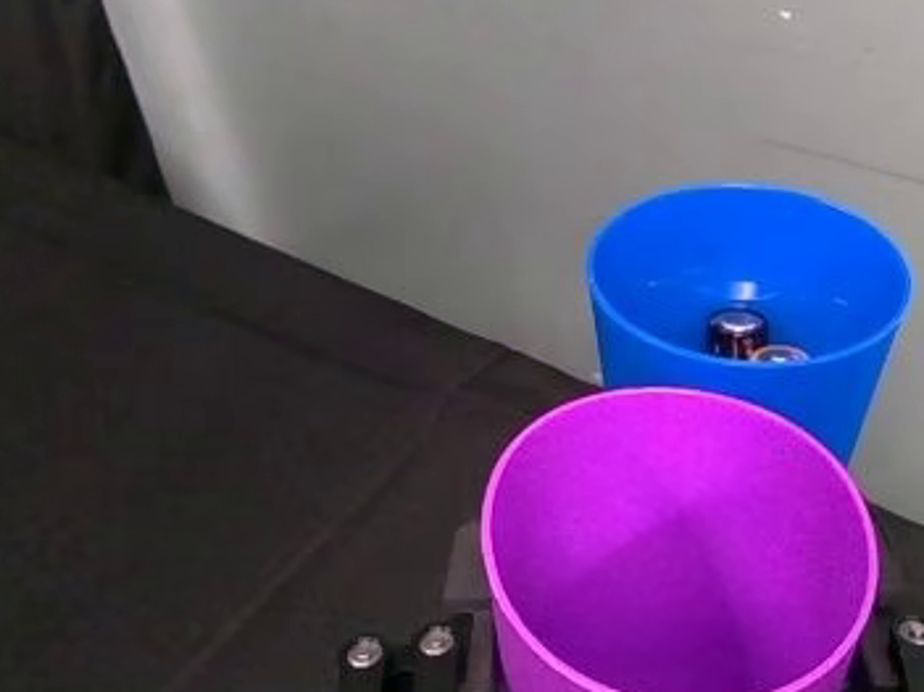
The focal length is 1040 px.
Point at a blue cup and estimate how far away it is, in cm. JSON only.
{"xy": [680, 256], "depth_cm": 23.2}
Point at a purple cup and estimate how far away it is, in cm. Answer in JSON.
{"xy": [656, 585], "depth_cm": 15.9}
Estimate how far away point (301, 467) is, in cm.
39.8
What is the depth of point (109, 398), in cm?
43.0
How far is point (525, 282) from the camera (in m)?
0.901
